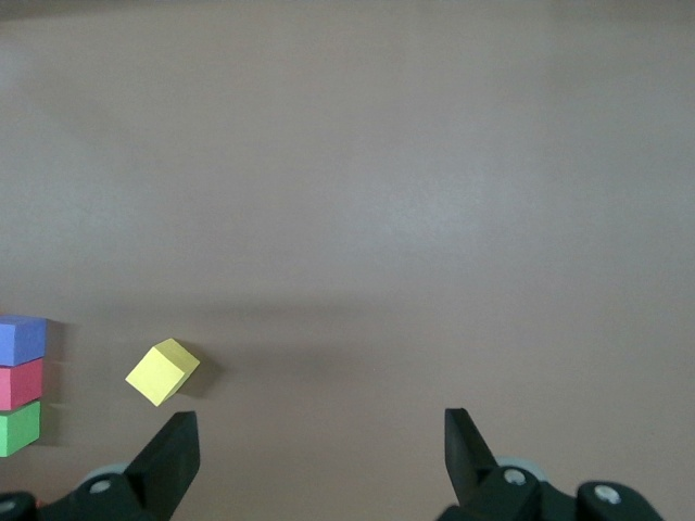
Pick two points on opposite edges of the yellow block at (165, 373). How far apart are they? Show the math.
True span ~ 6.6 cm
Edge pixels: (144, 355), (181, 386)
Span in pixels = sqrt((181 - 144)**2 + (386 - 355)**2) = 48 px
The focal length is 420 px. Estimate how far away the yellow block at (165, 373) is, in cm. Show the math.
Distance = focal length * true span / span in pixels = 420 * 6.6 / 48 = 57.8 cm
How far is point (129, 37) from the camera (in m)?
0.626
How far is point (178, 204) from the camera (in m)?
0.632
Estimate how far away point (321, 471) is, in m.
0.638
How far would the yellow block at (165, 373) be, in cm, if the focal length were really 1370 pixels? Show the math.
Distance = focal length * true span / span in pixels = 1370 * 6.6 / 48 = 188.4 cm
